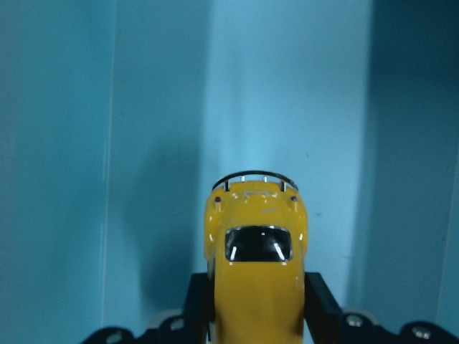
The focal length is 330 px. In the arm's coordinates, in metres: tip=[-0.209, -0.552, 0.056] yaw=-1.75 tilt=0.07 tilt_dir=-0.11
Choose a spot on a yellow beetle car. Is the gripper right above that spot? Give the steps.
Yellow beetle car: at (255, 221)
Spot straight below the gripper: (256, 294)
Error right in the picture ~ -0.001 m
Error up in the picture ~ 0.039 m
Picture right, in the arm's axes = (cos(yaw), sin(yaw)) = (cos(-1.75), sin(-1.75)) = (-0.178, -0.984)
Picture up, in the arm's axes = (-sin(yaw), cos(yaw)) = (0.984, -0.178)
Move = error right * picture right + error up * picture up = -0.001 * (-0.178, -0.984) + 0.039 * (0.984, -0.178) = (0.039, -0.006) m
Goal = tip + move = (-0.209, -0.552) + (0.039, -0.006) = (-0.170, -0.558) m
Distance to move = sqrt(0.039**2 + (-0.006)**2) = 0.039 m
Lined up (within 0.02 m)? 0.039 >= 0.02, so no
